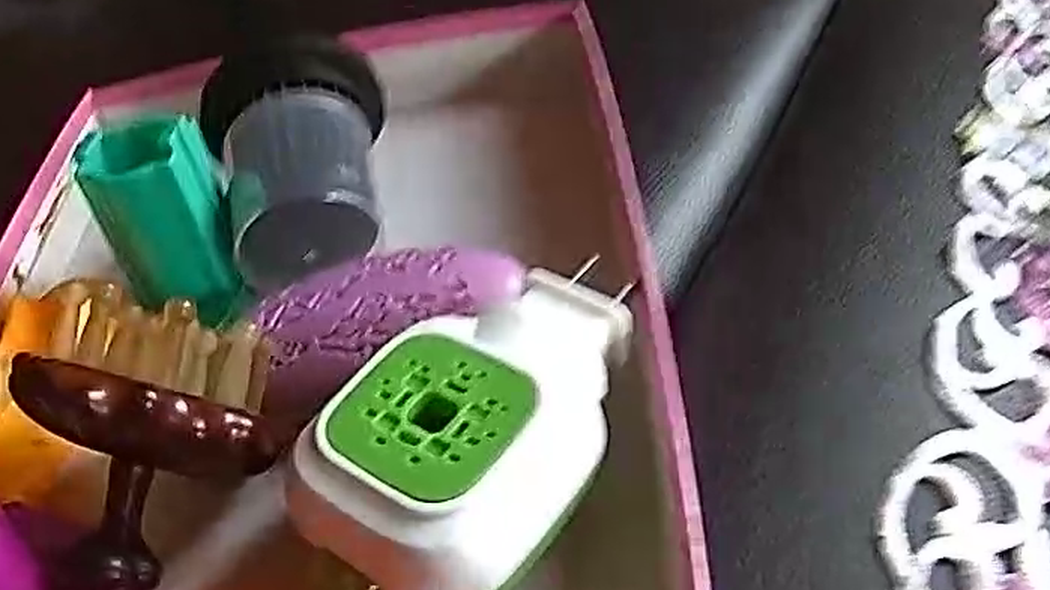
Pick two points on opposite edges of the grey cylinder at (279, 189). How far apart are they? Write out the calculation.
Physical size ≈ 4.0 cm
Opposite edges: (228, 195), (371, 181)
Size in the image = √((371 - 228)² + (195 - 181)²) = 144 px
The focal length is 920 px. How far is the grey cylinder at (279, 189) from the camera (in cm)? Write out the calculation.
Distance = focal length × physical size / size in the image = 920 × 4.0 / 144 = 25.6 cm
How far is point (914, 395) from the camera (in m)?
0.21
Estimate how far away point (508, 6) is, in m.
0.38
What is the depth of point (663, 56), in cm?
33.4
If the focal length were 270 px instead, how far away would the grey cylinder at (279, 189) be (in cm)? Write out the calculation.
Distance = focal length × physical size / size in the image = 270 × 4.0 / 144 = 7.5 cm
